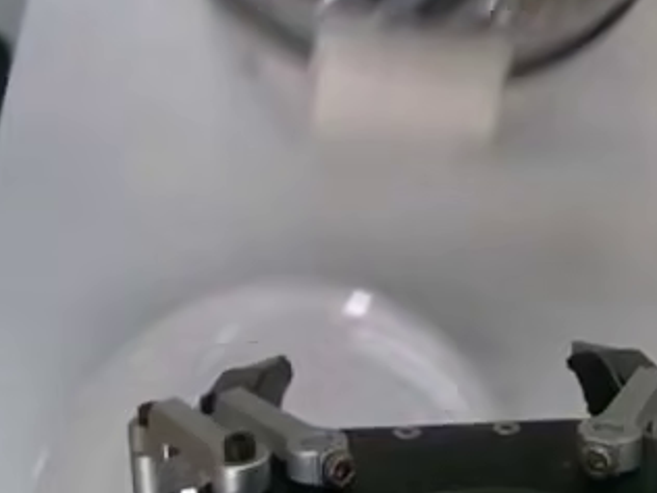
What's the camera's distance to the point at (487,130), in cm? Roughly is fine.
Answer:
29 centimetres
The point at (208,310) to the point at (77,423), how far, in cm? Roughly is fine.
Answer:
11 centimetres
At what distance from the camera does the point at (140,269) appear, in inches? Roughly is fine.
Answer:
19 inches
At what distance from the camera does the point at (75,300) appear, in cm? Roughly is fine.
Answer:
47 centimetres
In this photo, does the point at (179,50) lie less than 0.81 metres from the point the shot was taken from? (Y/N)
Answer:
Y
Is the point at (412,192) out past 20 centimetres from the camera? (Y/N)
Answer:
Y
